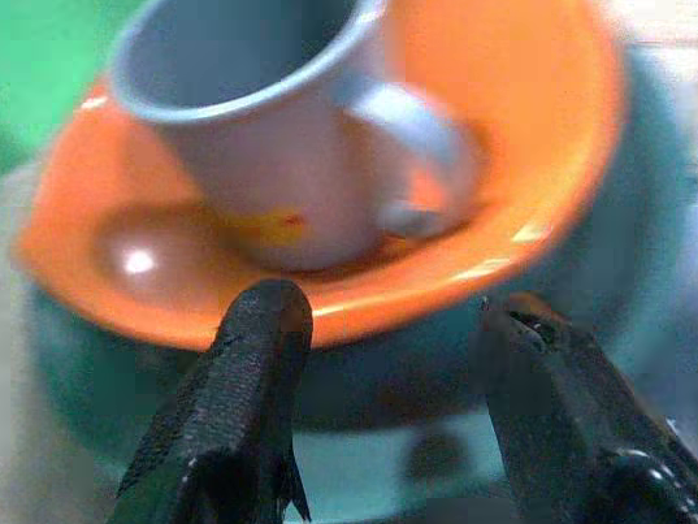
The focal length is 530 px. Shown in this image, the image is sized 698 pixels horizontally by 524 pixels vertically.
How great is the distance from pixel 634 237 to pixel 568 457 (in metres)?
0.105

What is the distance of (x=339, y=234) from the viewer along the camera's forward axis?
16.9 cm

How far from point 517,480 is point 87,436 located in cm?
13.1

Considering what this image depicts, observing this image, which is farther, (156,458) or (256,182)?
(256,182)

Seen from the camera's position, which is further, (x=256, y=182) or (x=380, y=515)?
(x=256, y=182)

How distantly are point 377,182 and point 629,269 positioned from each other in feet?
0.243

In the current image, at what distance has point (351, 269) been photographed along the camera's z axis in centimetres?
17.9

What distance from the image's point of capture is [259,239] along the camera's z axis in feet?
0.573

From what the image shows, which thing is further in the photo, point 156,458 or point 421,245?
point 421,245

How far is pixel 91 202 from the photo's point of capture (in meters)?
0.185

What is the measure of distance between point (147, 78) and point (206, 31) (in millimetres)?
29

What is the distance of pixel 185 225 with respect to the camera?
194 millimetres

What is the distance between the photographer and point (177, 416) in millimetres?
65

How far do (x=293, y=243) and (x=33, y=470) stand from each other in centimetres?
12.7

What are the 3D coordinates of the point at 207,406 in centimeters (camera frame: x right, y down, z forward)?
(-1.7, 1.7, 6.4)

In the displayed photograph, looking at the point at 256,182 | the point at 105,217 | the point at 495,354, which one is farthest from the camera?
the point at 105,217

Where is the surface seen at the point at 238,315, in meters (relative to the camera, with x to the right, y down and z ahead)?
(-0.017, 0.008, 0.082)

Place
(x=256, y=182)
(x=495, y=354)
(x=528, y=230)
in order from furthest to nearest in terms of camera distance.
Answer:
1. (x=256, y=182)
2. (x=528, y=230)
3. (x=495, y=354)

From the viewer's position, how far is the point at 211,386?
0.067m

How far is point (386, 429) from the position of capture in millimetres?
146

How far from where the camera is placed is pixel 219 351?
0.241 feet

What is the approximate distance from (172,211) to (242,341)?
0.441ft

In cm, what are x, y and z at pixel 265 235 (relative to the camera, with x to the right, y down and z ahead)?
(-2.7, -0.8, 17.1)
